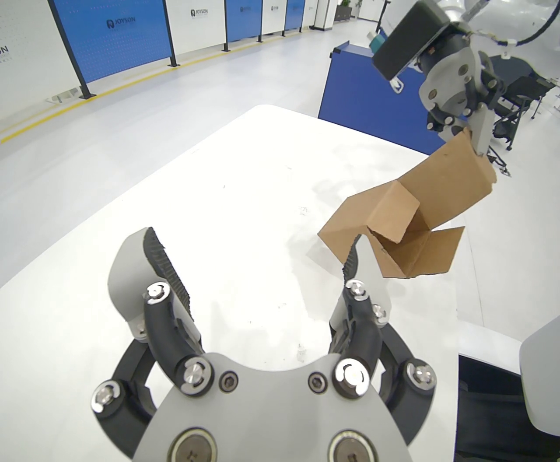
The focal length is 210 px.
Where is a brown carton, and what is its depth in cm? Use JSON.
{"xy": [397, 214], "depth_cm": 25.2}
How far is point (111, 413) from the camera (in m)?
0.060
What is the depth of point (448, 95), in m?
0.223
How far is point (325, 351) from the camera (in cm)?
25.4
